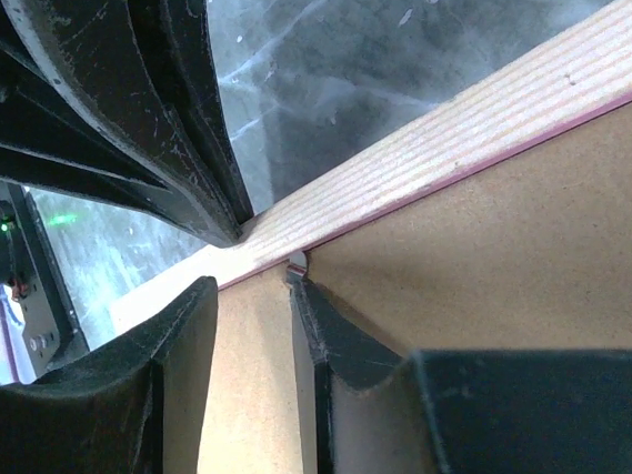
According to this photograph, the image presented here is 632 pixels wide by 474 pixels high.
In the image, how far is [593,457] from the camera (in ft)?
0.10

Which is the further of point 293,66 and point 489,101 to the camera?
point 293,66

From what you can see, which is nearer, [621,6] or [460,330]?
[621,6]

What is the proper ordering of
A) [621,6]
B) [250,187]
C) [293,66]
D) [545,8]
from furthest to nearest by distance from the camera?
1. [250,187]
2. [293,66]
3. [545,8]
4. [621,6]

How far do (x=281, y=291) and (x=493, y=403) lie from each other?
0.13m

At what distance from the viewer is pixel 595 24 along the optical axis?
0.08 metres

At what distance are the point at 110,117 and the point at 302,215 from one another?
6.3 cm

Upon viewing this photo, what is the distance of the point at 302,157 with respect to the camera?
6.26 inches

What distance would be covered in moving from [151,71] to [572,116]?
0.268 feet

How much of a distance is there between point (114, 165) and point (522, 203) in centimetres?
9.9

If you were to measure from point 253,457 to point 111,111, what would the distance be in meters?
0.15

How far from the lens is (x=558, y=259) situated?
4.14 inches

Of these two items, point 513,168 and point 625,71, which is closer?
point 625,71

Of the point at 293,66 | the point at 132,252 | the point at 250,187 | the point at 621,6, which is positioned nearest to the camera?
the point at 621,6

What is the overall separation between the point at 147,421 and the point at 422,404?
1.92 inches

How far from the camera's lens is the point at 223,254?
0.16 meters

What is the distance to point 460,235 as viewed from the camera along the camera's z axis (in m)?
0.12

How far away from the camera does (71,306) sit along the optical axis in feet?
1.07

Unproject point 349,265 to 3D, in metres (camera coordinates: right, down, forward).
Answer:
(0.009, 0.008, 0.142)

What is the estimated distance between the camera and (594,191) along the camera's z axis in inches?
3.88

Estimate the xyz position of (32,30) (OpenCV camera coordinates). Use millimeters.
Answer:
(-37, -27, 60)

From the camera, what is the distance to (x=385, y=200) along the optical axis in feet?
0.38

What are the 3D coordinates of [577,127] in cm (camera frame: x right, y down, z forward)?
(5.1, -2.2, 9.8)
